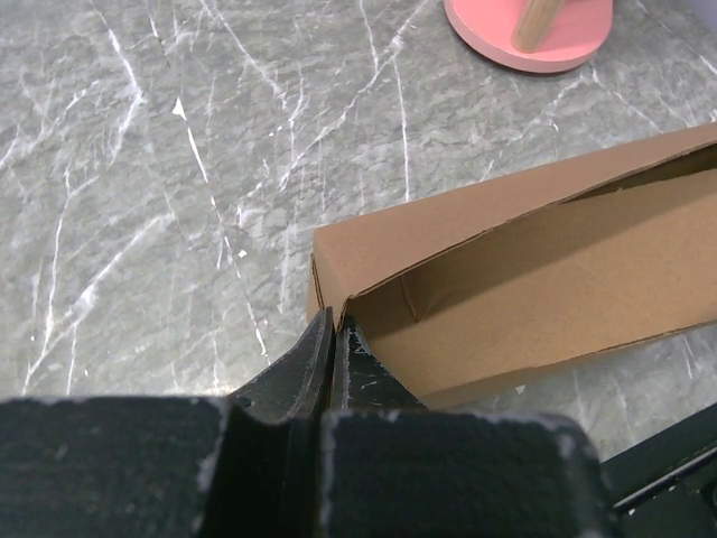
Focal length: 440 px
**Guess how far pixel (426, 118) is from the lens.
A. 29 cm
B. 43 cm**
B

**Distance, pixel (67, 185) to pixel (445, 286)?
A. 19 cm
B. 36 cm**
B

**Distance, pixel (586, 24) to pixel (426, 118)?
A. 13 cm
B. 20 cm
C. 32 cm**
B

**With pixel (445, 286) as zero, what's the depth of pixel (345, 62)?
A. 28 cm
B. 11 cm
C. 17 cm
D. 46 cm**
A

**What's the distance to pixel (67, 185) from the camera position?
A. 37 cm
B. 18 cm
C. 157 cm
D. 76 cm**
A

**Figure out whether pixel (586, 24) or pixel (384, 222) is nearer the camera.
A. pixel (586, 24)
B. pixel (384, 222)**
B

